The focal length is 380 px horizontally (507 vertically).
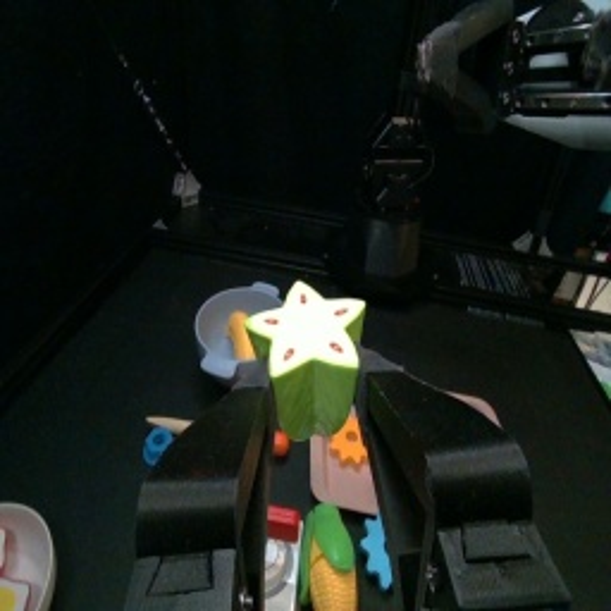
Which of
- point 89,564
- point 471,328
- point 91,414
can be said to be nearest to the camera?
point 89,564

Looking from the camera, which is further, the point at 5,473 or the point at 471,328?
the point at 471,328

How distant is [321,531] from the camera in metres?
0.33

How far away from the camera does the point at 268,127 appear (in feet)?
2.80

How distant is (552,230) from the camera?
34.08 inches

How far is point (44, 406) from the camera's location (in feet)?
1.61

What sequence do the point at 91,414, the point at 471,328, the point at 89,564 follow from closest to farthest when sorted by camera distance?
the point at 89,564 < the point at 91,414 < the point at 471,328

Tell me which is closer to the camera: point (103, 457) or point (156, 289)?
point (103, 457)

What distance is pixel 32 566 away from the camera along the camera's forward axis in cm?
33.8

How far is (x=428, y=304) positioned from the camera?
72.6cm

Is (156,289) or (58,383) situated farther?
(156,289)

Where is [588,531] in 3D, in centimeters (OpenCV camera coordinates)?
(32.9, 19.6, 43.4)

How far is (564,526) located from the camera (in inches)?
17.12

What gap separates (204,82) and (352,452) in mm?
694

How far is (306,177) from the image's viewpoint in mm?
893

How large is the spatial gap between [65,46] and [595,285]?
1.02 m

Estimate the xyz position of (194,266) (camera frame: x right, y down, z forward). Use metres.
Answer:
(-0.225, -0.064, 0.751)

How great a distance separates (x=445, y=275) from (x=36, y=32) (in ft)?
2.46

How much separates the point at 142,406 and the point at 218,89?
0.57 meters

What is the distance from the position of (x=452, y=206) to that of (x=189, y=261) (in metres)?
0.60

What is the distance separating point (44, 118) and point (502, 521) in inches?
24.89

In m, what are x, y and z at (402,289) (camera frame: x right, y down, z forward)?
(0.180, -0.026, 0.706)

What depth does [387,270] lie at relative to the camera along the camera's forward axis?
713mm
